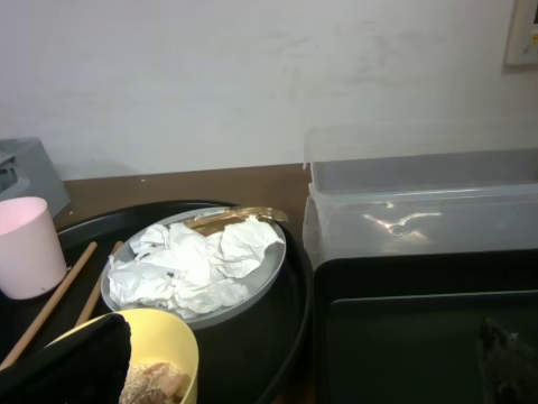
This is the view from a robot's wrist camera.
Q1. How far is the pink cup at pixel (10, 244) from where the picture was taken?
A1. The camera is 33 cm from the pink cup at pixel (10, 244).

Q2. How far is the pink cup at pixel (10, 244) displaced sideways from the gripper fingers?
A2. I'd say 26 cm to the left.

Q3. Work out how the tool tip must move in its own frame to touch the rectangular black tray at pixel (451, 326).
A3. In the end effector's own frame, reaching the rectangular black tray at pixel (451, 326) takes a move of 12 cm to the right, 15 cm down and 16 cm forward.

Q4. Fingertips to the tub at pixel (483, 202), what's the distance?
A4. It measures 25 cm.

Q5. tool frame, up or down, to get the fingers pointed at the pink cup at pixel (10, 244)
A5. For pointing at the pink cup at pixel (10, 244), the required vertical shift in the gripper's frame is down.

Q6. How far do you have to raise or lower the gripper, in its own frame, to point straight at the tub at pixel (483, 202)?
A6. The up/down offset of the tub at pixel (483, 202) from the tool axis, in the gripper frame, is 5 cm down.

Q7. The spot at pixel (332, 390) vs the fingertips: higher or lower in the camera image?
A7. In the camera image, the spot at pixel (332, 390) appears lower than the fingertips.

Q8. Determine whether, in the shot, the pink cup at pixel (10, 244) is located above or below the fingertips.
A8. The pink cup at pixel (10, 244) appears above the fingertips in the shot.

